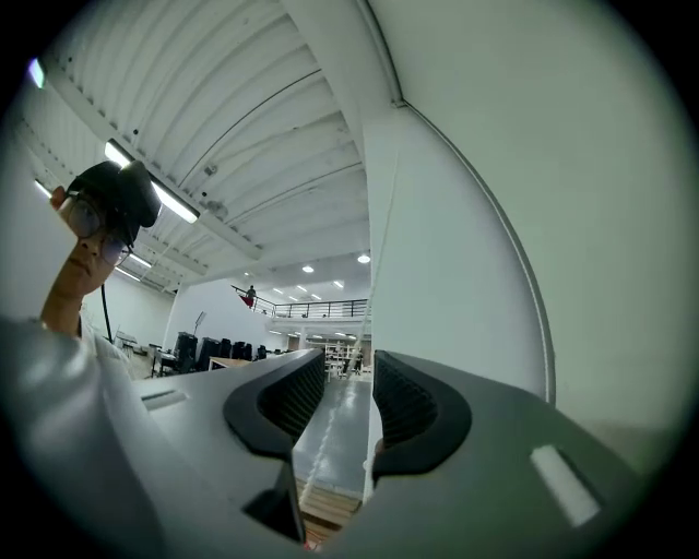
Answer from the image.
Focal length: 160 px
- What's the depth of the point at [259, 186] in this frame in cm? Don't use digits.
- one hundred twenty-nine centimetres
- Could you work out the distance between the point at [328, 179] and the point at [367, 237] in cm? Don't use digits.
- sixty-eight centimetres
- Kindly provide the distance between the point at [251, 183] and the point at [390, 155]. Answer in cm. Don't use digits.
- one hundred forty-six centimetres
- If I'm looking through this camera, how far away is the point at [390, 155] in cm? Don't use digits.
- thirty-four centimetres
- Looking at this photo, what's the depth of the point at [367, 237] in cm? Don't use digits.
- one hundred sixty-five centimetres
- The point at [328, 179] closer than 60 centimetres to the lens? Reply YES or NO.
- NO
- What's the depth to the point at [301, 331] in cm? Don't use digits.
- four hundred fifty-nine centimetres
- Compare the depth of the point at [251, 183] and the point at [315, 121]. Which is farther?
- the point at [251, 183]
